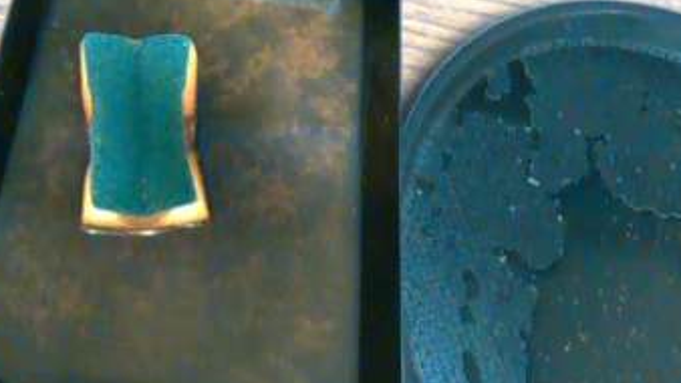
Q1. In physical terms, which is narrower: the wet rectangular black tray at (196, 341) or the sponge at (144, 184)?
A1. the sponge

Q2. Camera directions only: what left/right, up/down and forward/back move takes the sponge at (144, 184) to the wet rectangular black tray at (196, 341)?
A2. right 0.9 inches, down 2.8 inches, forward 0.3 inches

